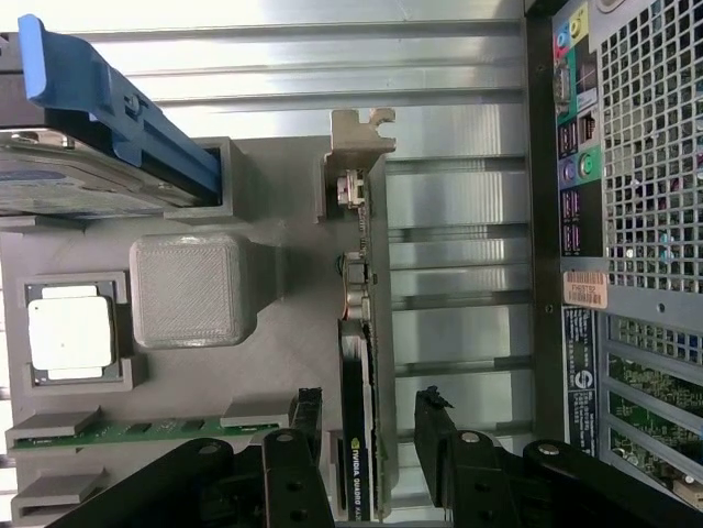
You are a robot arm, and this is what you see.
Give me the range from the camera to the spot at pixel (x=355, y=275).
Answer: 17.6 cm
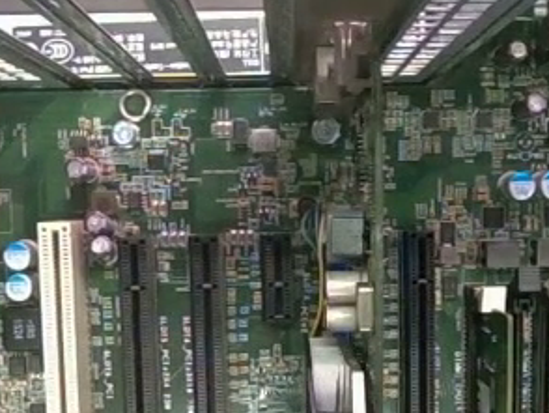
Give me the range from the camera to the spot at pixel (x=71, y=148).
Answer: 21.8 cm
